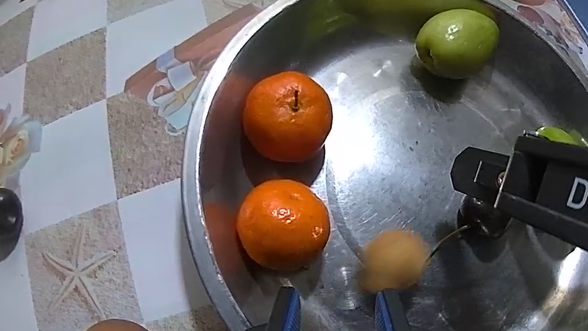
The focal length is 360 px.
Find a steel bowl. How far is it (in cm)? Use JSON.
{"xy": [521, 304], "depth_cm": 16.8}
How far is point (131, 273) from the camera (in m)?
0.15
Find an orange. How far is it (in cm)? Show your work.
Pixel: (284, 225)
Opposite edges: (250, 192), (314, 259)
Size in the image = √((314 - 250)² + (259 - 192)²) = 93 px
Actual size ≈ 3.6 cm
Depth = focal length · actual size / size in the image = 360 · 3.6 / 93 = 13.9 cm
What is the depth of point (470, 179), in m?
0.13
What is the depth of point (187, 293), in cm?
15.0
